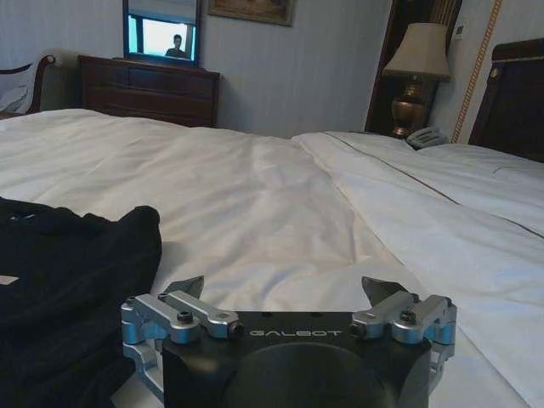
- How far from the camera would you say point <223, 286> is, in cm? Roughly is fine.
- Looks like 42 centimetres.
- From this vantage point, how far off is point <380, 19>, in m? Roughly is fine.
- Roughly 3.20 metres from the viewpoint.
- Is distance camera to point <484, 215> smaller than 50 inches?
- Yes.
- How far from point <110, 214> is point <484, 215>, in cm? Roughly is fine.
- Around 59 centimetres.
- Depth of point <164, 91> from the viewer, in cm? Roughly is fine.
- That's 284 centimetres.
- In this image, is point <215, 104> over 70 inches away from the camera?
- Yes.
